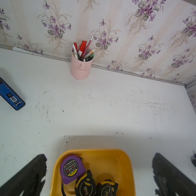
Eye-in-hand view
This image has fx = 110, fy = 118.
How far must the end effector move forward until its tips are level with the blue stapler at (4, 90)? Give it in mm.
277 millimetres
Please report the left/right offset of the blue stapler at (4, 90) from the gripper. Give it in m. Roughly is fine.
0.32 metres to the left
